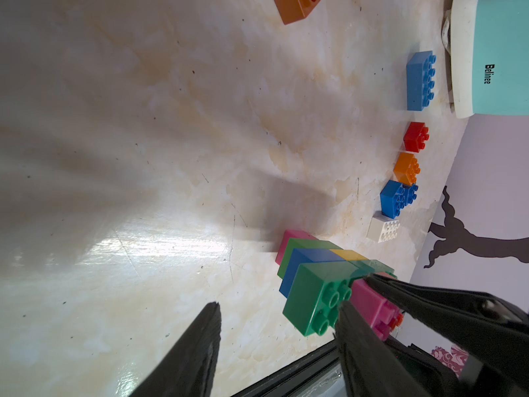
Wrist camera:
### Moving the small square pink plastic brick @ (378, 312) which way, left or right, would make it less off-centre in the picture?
left

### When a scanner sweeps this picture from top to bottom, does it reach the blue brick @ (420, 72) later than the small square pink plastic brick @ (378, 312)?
no

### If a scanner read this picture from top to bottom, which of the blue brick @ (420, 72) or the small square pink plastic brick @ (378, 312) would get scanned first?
the blue brick

